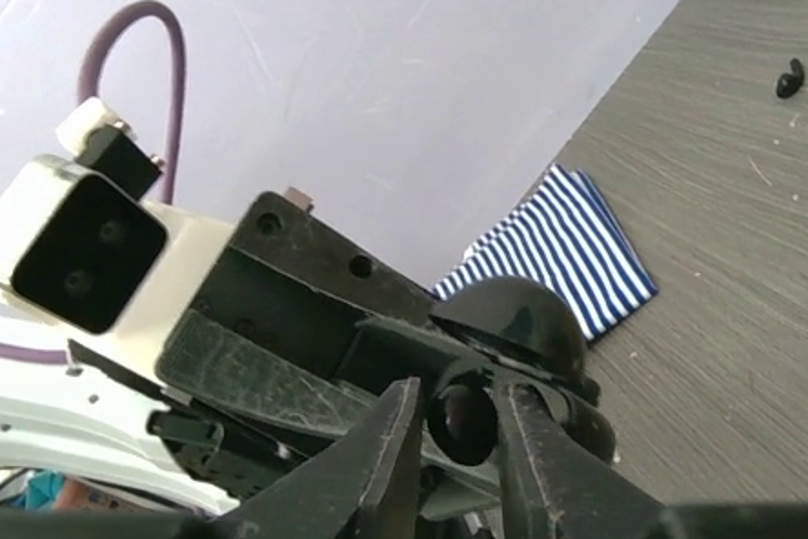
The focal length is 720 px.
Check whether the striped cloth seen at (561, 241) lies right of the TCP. Yes.
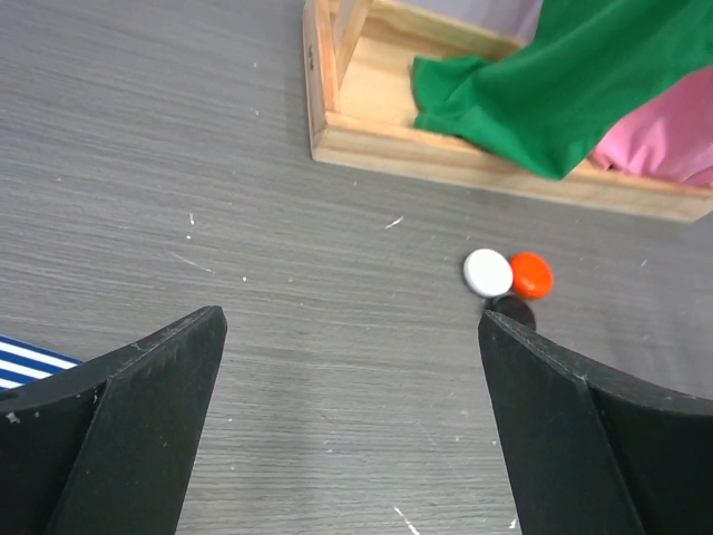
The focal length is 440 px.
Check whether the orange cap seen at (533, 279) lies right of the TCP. Yes.
